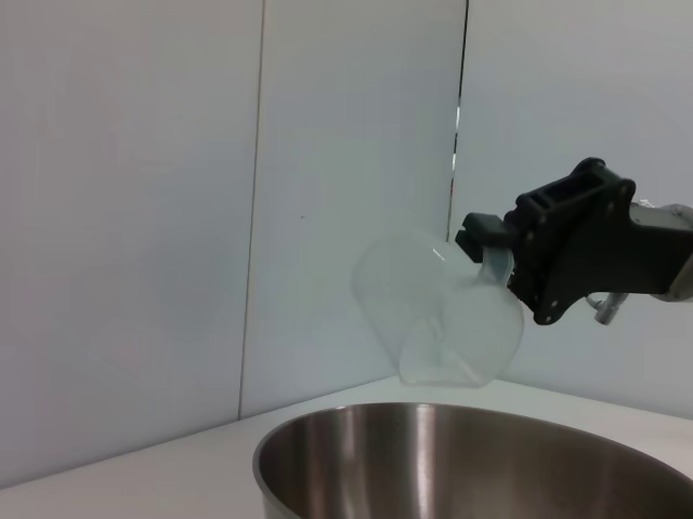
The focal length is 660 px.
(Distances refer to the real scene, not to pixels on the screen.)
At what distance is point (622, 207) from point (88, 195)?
1.257 feet

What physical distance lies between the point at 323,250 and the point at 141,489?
0.353 m

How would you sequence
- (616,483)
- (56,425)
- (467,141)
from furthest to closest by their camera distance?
(467,141)
(56,425)
(616,483)

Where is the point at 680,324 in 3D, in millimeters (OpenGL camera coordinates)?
(424, -78, -827)

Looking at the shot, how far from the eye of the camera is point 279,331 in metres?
0.713

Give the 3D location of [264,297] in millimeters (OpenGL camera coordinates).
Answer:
(-78, -38, -690)

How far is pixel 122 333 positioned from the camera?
1.812 feet

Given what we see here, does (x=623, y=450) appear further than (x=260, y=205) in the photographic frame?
No

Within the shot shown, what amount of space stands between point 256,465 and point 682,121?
29.78 inches

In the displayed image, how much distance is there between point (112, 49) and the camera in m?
0.525

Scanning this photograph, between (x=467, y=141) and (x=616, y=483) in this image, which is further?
(x=467, y=141)

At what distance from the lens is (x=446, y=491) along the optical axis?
1.342 feet

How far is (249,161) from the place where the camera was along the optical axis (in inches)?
25.88

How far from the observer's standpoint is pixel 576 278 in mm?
396

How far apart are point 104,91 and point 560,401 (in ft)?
2.109

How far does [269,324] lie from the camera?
698mm

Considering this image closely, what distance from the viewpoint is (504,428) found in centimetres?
41.3

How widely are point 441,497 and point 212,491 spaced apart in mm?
180

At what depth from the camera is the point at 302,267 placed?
2.415 ft

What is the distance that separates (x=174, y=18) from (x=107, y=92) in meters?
0.098

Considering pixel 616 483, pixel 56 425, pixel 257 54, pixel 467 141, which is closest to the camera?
pixel 616 483

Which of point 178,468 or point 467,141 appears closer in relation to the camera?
point 178,468

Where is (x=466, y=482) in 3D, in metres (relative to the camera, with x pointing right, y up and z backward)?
(0.078, -0.136, -0.409)
